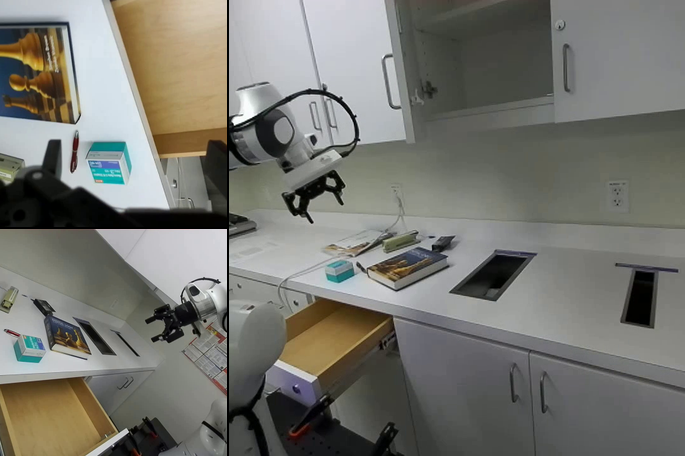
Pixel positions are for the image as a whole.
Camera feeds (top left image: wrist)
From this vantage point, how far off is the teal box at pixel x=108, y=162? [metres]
0.537
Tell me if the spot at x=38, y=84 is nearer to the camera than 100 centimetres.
yes
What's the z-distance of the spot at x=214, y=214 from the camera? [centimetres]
9.9
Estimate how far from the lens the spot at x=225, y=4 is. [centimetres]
54.0
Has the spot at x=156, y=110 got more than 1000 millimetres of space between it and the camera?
no
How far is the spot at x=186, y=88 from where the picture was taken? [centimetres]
64.3
